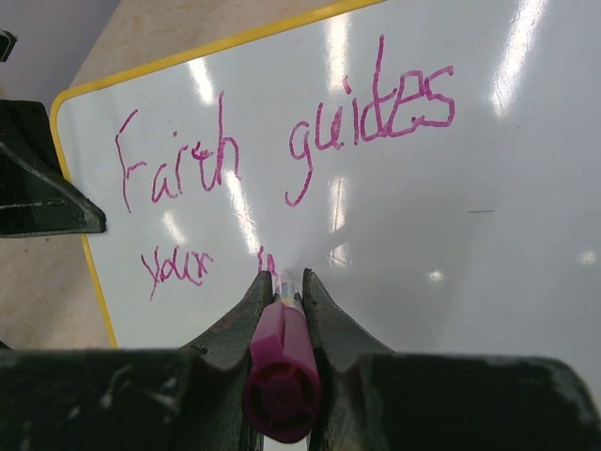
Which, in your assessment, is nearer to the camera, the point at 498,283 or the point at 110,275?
the point at 498,283

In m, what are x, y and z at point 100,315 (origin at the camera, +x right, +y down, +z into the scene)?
(-0.231, 0.100, 0.421)

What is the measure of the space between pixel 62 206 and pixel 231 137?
0.15m

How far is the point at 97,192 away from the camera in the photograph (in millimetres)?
266

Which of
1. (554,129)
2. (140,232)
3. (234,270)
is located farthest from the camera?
(140,232)

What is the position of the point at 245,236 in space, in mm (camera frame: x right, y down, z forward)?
(-34, 5, 227)

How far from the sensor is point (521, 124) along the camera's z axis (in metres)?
0.16

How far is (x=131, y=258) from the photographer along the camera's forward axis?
0.27m

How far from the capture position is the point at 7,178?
0.881 ft

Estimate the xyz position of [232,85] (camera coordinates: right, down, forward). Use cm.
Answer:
(-3.8, -8.0, 20.5)

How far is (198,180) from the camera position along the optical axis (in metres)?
0.23

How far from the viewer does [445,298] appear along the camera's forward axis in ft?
0.62

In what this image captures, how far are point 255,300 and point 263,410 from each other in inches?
1.99

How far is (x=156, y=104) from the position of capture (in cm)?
22.8

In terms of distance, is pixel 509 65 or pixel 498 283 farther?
pixel 498 283

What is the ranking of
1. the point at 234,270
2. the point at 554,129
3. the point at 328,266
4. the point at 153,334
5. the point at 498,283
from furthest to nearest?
the point at 153,334 → the point at 234,270 → the point at 328,266 → the point at 498,283 → the point at 554,129

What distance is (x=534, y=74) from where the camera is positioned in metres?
0.15

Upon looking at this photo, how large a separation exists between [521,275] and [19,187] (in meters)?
0.33

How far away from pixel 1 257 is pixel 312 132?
58.3cm

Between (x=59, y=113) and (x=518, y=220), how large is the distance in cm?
30.0

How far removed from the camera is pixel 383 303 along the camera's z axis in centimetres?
20.2

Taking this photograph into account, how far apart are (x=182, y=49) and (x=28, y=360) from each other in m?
0.61

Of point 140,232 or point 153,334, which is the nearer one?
point 140,232
